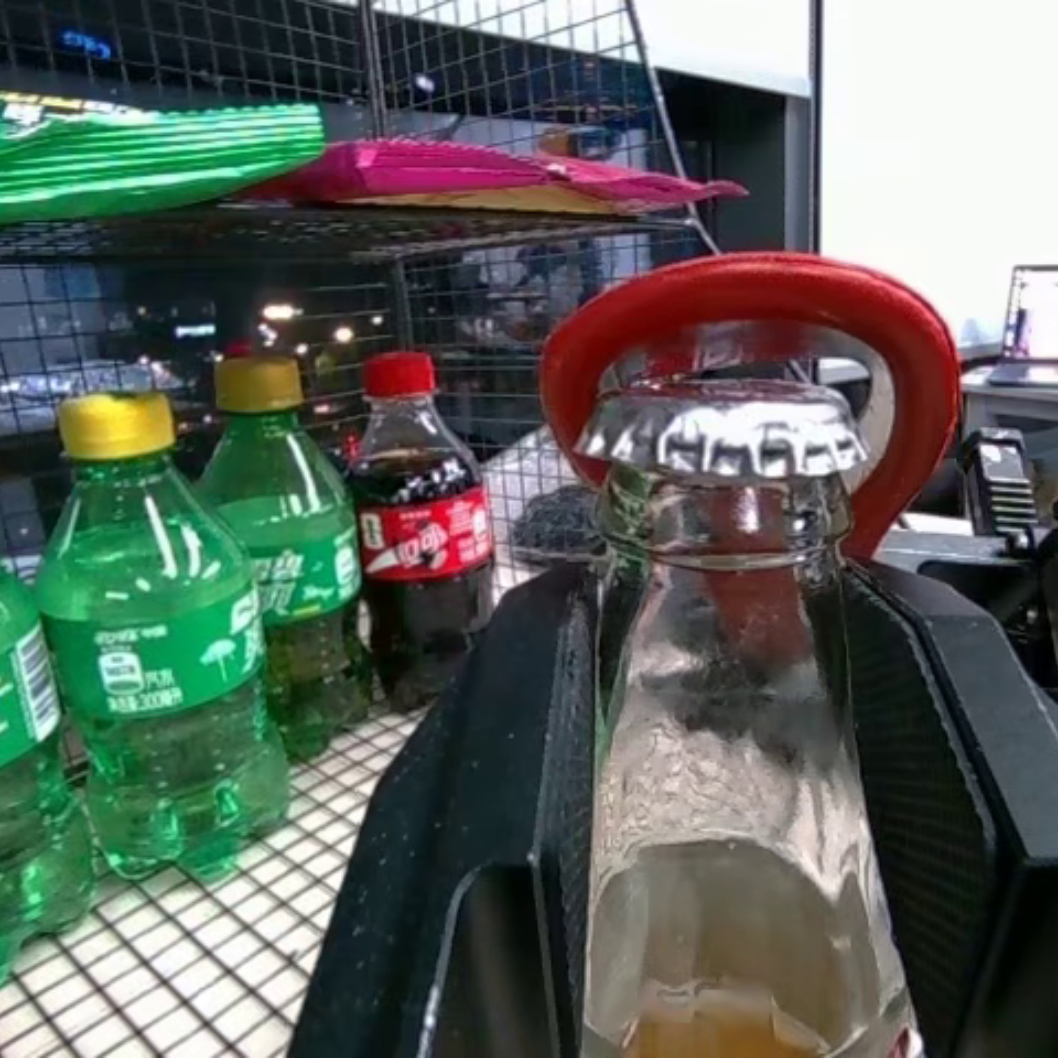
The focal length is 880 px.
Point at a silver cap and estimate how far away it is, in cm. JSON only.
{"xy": [743, 428], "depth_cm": 8.2}
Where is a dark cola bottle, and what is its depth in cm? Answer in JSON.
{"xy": [415, 479], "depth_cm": 37.1}
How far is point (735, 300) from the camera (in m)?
0.088
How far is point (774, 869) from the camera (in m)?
0.091
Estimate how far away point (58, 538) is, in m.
0.261
